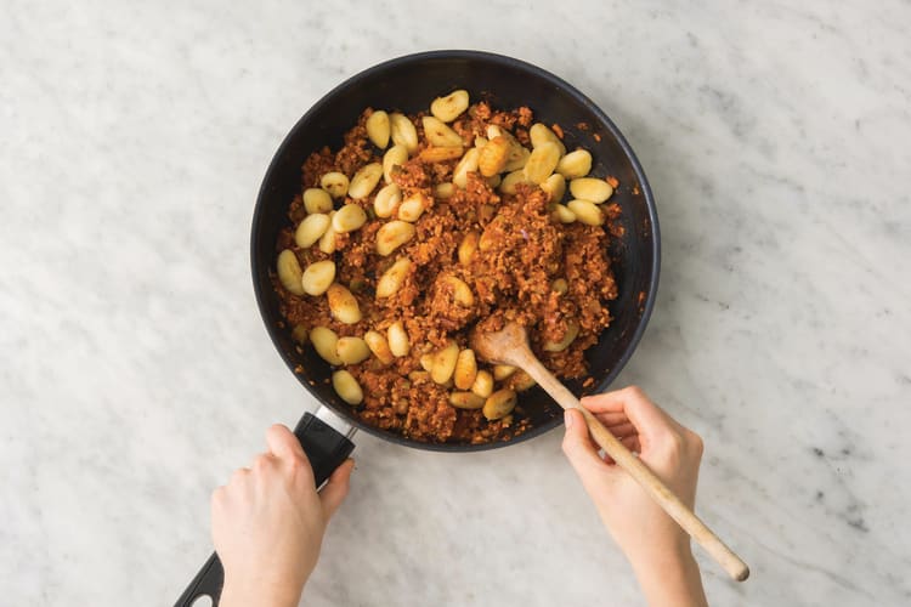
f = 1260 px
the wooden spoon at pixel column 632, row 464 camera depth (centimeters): 84
